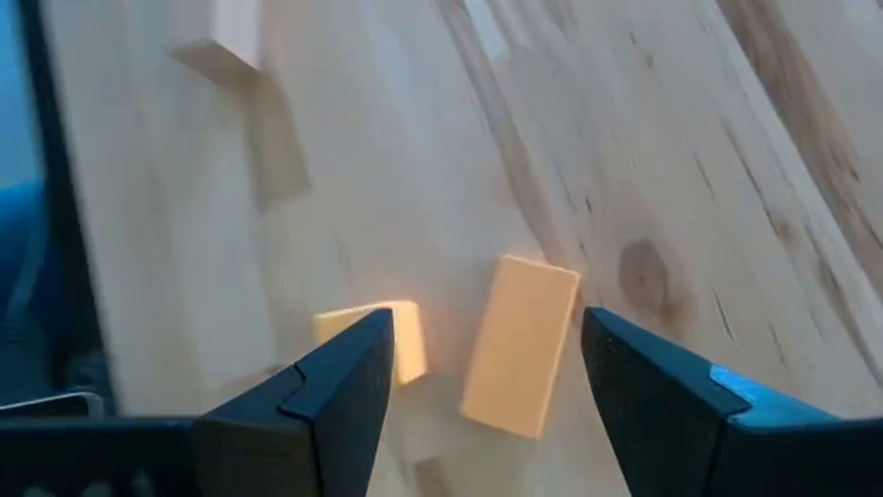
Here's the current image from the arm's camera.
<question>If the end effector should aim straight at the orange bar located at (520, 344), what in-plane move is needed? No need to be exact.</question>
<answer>The sideways and vertical offset from the gripper's axis to the orange bar located at (520, 344) is 1 cm right and 3 cm down.</answer>
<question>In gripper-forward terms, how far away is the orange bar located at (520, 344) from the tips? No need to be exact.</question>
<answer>The axial distance from the jaws to the orange bar located at (520, 344) is 3 cm.</answer>
